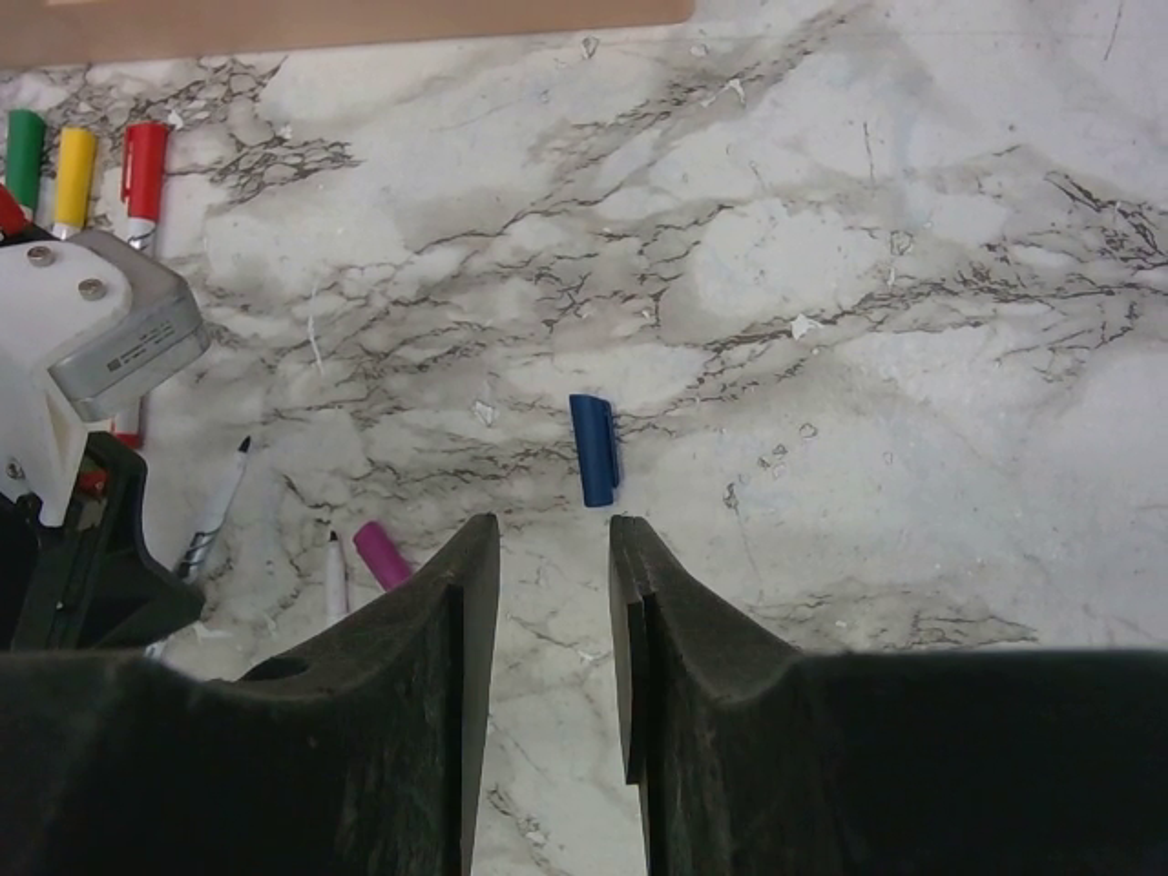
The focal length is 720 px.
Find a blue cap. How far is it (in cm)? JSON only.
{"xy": [594, 424], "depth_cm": 26.1}
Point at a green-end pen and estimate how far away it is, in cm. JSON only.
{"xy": [30, 137], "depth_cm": 31.6}
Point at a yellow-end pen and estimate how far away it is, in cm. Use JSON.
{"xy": [79, 145], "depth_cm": 30.9}
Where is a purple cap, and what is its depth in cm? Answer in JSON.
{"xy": [387, 564], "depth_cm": 27.9}
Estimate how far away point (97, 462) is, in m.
0.206
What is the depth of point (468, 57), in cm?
28.0
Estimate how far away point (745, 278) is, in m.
0.258
